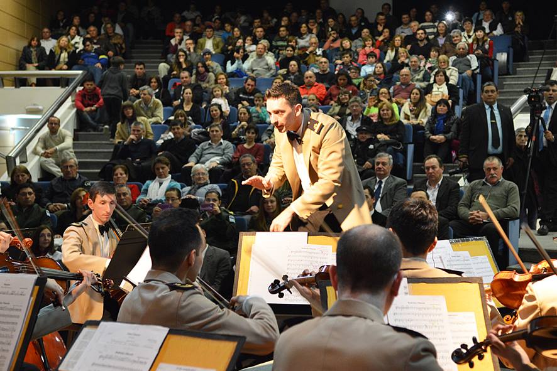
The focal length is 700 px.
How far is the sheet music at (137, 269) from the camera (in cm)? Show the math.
Endpoints: (148, 247), (120, 287)
Physical size ≈ 24.8 cm
Size in the image = √((148 - 120)² + (287 - 247)²) = 49 px
Depth = focal length · physical size / size in the image = 700 · 24.8 / 49 = 354.3 cm
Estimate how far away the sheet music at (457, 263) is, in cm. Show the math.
Endpoints: (443, 267), (473, 267)
Physical size ≈ 16.3 cm
Size in the image = 473 - 443 = 30 px
Depth = focal length · physical size / size in the image = 700 · 16.3 / 30 = 380.3 cm
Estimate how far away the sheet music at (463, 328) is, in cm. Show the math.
Endpoints: (453, 312), (458, 347)
Physical size ≈ 11.8 cm
Size in the image = √((458 - 453)² + (347 - 312)²) = 35 px
Depth = focal length · physical size / size in the image = 700 · 11.8 / 35 = 236.0 cm
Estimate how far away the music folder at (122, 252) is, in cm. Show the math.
Endpoints: (140, 233), (113, 283)
Physical size ≈ 28.6 cm
Size in the image = √((140 - 113)² + (283 - 233)²) = 57 px
Depth = focal length · physical size / size in the image = 700 · 28.6 / 57 = 351.2 cm
